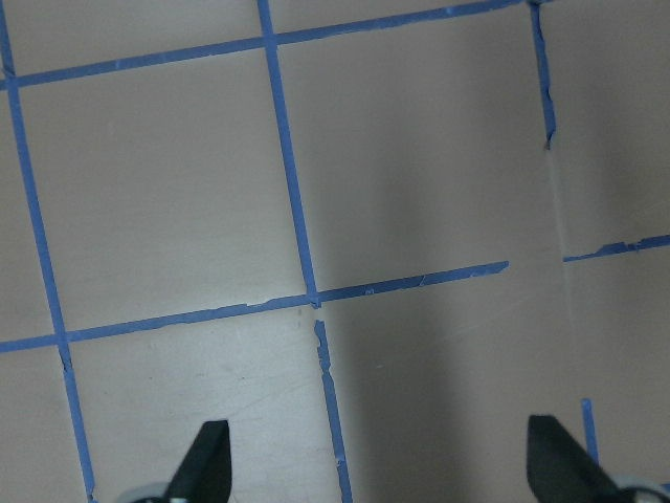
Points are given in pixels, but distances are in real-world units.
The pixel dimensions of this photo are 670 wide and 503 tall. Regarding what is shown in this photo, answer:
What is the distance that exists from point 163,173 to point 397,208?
219 mm

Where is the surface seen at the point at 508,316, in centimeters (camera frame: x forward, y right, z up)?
(46.0, 16.1, -6.0)

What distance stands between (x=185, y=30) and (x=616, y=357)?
0.506m

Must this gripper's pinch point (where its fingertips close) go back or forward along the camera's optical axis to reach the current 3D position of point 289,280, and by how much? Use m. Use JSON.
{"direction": "forward", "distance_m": 0.296}

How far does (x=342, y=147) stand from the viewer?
1.476ft

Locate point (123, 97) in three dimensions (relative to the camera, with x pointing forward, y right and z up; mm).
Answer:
(445, -197, 143)

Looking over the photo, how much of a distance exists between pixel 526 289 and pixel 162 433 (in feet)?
1.216

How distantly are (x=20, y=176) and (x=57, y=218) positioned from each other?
0.051 metres

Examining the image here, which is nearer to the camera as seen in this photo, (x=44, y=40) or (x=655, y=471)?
(x=44, y=40)

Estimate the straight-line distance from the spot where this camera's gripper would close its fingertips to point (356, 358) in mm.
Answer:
303

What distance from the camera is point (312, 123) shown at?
44.8 cm

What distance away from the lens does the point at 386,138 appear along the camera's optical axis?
0.450 m

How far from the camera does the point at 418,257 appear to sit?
45.6 centimetres

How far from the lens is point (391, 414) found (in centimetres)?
46.4

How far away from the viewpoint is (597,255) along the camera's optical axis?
458mm

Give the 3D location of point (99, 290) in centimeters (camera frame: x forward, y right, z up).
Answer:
(45.4, -22.3, -3.5)

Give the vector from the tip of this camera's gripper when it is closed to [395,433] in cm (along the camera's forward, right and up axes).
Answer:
(30.5, 4.2, -11.5)

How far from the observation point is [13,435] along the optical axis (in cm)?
46.0

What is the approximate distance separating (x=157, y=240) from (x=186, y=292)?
5.6 centimetres

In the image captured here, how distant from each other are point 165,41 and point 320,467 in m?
0.424

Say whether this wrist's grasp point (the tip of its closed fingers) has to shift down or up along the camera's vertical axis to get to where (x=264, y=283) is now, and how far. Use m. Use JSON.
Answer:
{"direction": "up", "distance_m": 0.029}

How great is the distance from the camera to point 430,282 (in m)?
0.457

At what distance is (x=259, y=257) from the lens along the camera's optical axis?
17.89 inches
